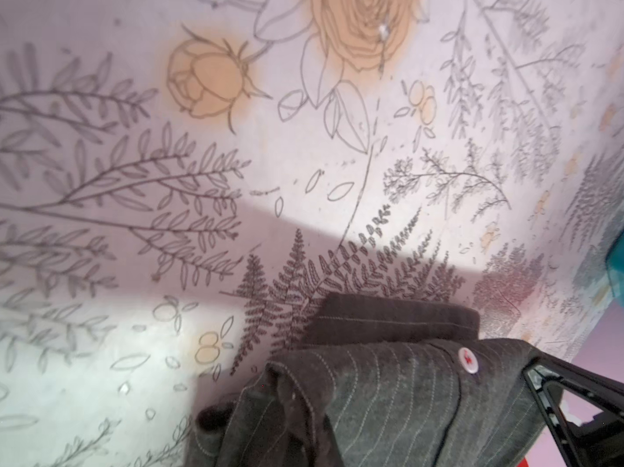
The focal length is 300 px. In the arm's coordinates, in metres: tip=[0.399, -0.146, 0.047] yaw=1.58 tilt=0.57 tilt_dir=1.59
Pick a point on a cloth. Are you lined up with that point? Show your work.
Cloth: at (436, 430)
Where the gripper would land: (278, 383)
Gap right in the image ≈ 0.066 m
Gap up in the image ≈ -0.041 m
Image right, in the arm's axes = (cos(yaw), sin(yaw)) = (cos(1.58), sin(1.58)) = (-0.009, 1.000)
Image up, in the arm's axes = (-sin(yaw), cos(yaw)) = (-1.000, -0.009)
Move = gap right · image right + gap up · image up = 0.066 · (-0.009, 1.000) + (-0.041) · (-1.000, -0.009) = (0.040, 0.066) m
Target = tip + move = (0.399, -0.146) + (0.040, 0.066) = (0.439, -0.080) m
Length of the move = √(0.040² + 0.066²) = 0.077 m
Lined up (within 0.02 m)? 0.077 ≥ 0.02, so no
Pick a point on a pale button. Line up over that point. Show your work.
Pale button: at (466, 355)
Where the gripper would land: (278, 383)
Gap right in the image ≈ 0.096 m
Gap up in the image ≈ -0.020 m, ignoring height (the point only appears above the landing spot because of the viewpoint)
Image right, in the arm's axes = (cos(yaw), sin(yaw)) = (cos(1.58), sin(1.58)) = (-0.009, 1.000)
Image up, in the arm's axes = (-sin(yaw), cos(yaw)) = (-1.000, -0.009)
Move = gap right · image right + gap up · image up = 0.096 · (-0.009, 1.000) + (-0.020) · (-1.000, -0.009) = (0.019, 0.096) m
Target = tip + move = (0.399, -0.146) + (0.019, 0.096) = (0.418, -0.050) m
Length of the move = √(0.019² + 0.096²) = 0.098 m
Lined up before moving (within 0.02 m)? 0.098 ≥ 0.02, so no
